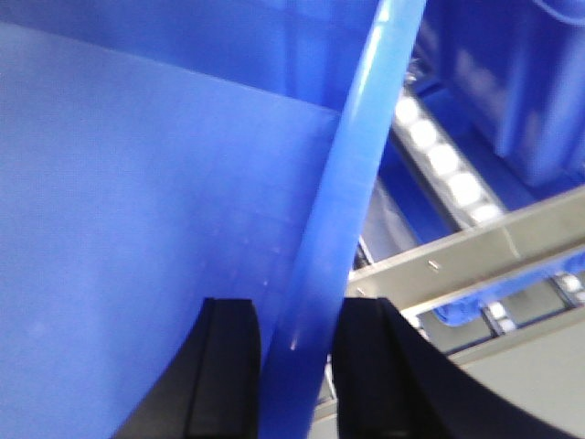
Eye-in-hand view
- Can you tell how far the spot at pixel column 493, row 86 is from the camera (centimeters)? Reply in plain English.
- The spot at pixel column 493, row 86 lies at roughly 35.5 centimeters from the camera.
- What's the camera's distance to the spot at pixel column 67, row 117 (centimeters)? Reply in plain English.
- Looking through the camera, the spot at pixel column 67, row 117 is about 32.5 centimeters away.
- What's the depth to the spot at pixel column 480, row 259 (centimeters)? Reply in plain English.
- In camera coordinates, the spot at pixel column 480, row 259 has a depth of 36.1 centimeters.
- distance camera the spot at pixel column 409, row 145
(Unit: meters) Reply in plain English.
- The spot at pixel column 409, row 145 has a depth from the camera of 0.445 meters.
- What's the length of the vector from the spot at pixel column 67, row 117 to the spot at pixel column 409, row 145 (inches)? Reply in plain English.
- Taking depth into account, the spot at pixel column 67, row 117 and the spot at pixel column 409, row 145 are 11.9 inches apart.
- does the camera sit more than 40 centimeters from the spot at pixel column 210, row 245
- No.
